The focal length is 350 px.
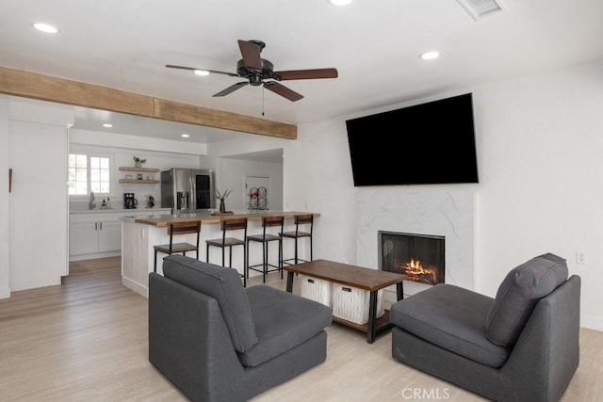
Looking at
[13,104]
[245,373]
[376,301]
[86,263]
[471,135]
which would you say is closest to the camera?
[245,373]

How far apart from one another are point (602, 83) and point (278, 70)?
118 inches

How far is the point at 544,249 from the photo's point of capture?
355cm

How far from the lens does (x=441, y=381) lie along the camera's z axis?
8.08 feet

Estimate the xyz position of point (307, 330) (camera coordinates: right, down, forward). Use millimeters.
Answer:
(44, 924, 2473)

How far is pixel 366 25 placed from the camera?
8.26ft

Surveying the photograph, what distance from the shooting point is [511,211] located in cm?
375

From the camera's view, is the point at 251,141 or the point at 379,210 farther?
the point at 251,141

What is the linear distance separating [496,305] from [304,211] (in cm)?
412

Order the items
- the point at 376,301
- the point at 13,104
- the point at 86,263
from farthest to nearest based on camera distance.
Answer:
the point at 86,263, the point at 13,104, the point at 376,301

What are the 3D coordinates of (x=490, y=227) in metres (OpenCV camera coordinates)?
(2.12, 0.30, 3.91)

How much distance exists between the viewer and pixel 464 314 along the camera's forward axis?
2.53 metres

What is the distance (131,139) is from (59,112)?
2.45m

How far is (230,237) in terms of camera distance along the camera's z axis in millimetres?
5129

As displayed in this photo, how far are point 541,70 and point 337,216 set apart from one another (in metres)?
3.17

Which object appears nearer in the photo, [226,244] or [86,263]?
[226,244]

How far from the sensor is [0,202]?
4254 mm

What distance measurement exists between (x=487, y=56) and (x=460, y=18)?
89 centimetres

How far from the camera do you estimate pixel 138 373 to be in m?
2.54

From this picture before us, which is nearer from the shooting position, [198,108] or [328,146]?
[198,108]

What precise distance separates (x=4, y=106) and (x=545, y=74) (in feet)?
20.1

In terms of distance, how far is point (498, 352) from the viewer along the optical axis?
84.8 inches

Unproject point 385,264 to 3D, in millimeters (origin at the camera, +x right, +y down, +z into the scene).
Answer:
(1183, 886, 4883)
